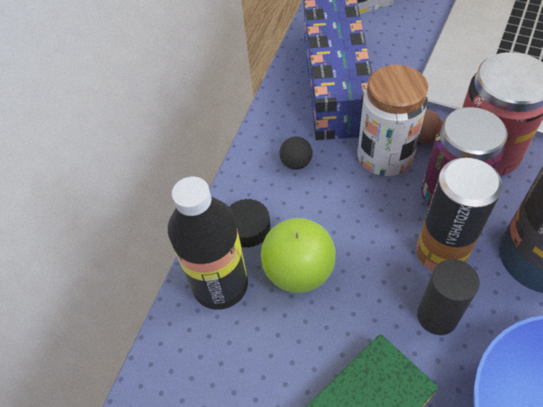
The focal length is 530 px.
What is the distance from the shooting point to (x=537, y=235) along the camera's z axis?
485mm

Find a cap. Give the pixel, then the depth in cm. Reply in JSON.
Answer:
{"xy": [251, 222], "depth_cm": 58.2}

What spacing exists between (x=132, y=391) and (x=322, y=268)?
0.217 meters

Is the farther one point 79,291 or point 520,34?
point 79,291

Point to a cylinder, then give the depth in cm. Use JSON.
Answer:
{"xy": [447, 296], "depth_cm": 45.5}

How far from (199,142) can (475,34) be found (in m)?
0.693

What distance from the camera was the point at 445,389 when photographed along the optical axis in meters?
0.491

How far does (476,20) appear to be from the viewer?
30.15 inches

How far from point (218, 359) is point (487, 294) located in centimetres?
27.9

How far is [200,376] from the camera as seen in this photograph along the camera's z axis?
51.2 cm

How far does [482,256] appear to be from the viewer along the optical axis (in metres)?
0.566

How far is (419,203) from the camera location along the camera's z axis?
608 mm

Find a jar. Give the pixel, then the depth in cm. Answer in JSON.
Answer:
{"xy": [510, 100], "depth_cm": 52.6}

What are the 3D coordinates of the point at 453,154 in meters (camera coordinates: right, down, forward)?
(0.178, -0.048, 0.521)

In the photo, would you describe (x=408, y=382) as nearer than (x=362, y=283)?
Yes

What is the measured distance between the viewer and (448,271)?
46.8cm

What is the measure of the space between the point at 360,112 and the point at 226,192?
0.187 m

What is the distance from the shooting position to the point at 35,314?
0.807 meters

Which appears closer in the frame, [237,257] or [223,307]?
[237,257]

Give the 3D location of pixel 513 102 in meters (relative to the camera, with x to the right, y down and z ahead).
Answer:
(0.240, -0.100, 0.526)
